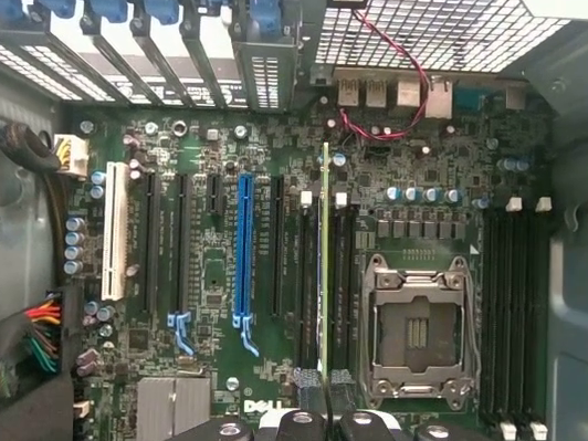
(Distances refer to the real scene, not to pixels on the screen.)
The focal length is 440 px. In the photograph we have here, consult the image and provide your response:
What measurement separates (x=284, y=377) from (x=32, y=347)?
14.9 centimetres

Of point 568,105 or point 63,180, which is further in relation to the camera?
point 63,180

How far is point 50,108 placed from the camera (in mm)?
272

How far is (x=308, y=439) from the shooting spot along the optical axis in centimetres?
9.7

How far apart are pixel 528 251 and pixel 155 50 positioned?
25.9 cm

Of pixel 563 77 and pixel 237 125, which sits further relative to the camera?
pixel 237 125

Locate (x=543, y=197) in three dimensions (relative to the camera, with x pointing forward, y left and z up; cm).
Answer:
(29.4, -17.1, 1.6)

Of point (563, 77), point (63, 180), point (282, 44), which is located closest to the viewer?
point (282, 44)

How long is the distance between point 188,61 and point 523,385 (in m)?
0.289

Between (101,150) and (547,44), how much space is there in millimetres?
267

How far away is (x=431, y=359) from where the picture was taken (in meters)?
0.286

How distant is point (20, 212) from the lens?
9.67 inches

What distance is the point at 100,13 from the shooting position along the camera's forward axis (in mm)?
172

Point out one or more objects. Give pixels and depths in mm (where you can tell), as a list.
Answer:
- CPU socket (416, 332): 286 mm
- ram (325, 248)

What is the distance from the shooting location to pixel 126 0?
0.565 feet

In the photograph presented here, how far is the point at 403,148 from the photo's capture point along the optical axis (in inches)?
11.49

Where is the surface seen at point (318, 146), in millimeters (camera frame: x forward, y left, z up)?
(290, -17, 49)

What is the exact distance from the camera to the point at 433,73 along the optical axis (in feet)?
0.850
